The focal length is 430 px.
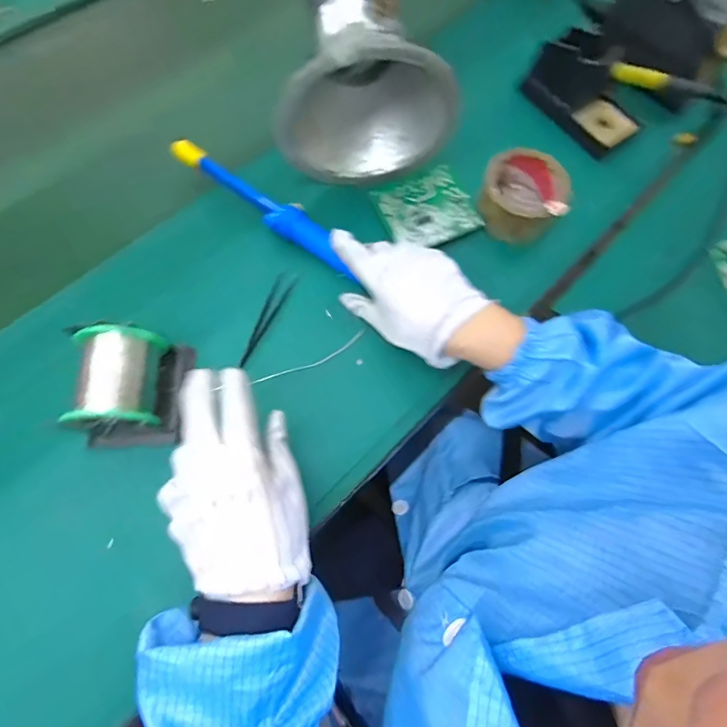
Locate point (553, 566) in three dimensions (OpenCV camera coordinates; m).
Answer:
(0.116, 0.124, 0.262)

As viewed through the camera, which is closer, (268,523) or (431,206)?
(268,523)

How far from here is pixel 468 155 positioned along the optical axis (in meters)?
0.650

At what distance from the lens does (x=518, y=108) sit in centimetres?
58.0

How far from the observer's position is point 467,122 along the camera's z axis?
63.1 cm

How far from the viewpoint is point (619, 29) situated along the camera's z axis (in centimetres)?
54.8

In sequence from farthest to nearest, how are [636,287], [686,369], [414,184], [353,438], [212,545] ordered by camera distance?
[636,287], [414,184], [353,438], [686,369], [212,545]

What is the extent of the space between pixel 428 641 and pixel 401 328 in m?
0.235

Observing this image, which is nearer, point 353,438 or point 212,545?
point 212,545

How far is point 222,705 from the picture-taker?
248 mm

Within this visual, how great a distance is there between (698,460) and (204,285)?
1.618 ft

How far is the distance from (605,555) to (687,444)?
0.259 ft

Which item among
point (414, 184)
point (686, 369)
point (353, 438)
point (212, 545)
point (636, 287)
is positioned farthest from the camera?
point (636, 287)

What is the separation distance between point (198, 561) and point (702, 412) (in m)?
0.322

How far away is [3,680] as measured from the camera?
38.3cm

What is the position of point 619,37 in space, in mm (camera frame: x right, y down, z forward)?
(331, -421, 553)

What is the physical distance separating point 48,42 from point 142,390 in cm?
55.9

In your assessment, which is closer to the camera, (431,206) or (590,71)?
(431,206)

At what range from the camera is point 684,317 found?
57.8 cm

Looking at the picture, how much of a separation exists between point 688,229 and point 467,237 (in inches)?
10.49

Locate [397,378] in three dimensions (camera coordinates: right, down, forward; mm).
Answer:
(35, 15, 435)

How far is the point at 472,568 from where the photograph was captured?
1.025ft

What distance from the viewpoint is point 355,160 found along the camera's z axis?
0.484 m
